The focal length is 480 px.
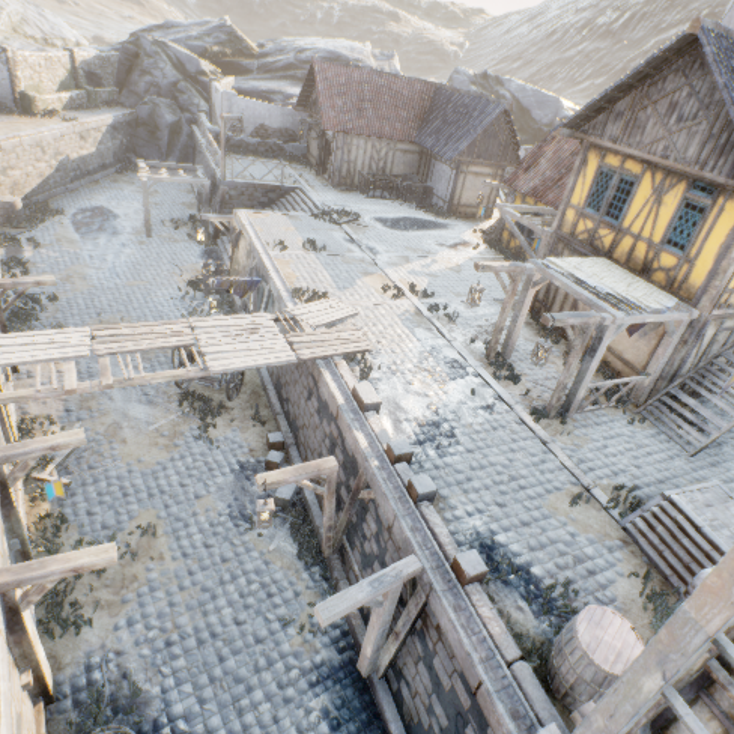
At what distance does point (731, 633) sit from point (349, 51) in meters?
49.6

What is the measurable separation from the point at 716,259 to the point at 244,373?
1375cm

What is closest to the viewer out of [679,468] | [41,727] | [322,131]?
[41,727]

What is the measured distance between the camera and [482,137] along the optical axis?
24.3m

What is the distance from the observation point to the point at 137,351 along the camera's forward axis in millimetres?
11305

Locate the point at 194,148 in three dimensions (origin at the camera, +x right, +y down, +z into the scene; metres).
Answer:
(-11.94, -15.45, 34.50)

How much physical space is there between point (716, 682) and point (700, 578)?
3899 mm

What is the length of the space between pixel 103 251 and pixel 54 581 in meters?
19.6

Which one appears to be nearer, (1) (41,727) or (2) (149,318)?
(1) (41,727)

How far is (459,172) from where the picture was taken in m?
25.0

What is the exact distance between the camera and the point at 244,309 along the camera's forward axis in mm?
19887

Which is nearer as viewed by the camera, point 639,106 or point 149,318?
point 639,106

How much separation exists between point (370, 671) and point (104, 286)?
59.2 feet

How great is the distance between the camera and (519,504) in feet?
30.7

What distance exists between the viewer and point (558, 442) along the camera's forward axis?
11.1m

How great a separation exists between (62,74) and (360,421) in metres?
34.9

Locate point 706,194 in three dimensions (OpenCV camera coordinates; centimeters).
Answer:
(835, -424, 1103)

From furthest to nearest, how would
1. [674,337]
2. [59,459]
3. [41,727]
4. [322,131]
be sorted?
[322,131]
[59,459]
[674,337]
[41,727]

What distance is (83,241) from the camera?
23.8 m

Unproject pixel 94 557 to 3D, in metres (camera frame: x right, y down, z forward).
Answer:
(-3.84, 2.69, 7.30)

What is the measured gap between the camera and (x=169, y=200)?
100 ft

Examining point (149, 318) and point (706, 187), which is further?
point (149, 318)

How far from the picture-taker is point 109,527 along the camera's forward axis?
11.6 metres
